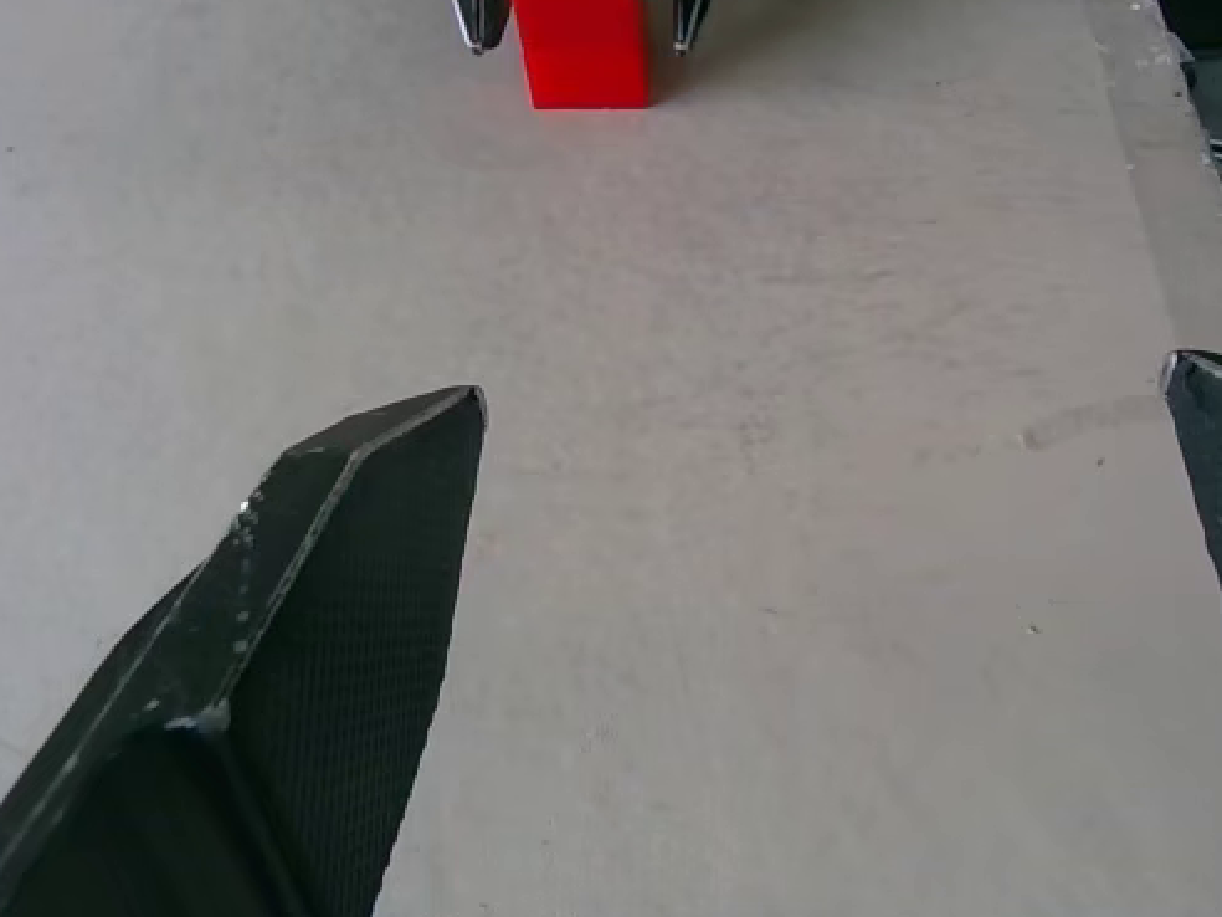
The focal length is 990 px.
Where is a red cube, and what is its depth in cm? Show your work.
Pixel: (582, 8)
Edges: (512, 9), (647, 9)
Size in pixels = 647 - 512 = 135 px
True size ≈ 3.3 cm
Depth = focal length * true size / size in pixels = 990 * 3.3 / 135 = 24.2 cm
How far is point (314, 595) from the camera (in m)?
0.065
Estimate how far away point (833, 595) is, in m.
0.181
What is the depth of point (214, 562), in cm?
6.5
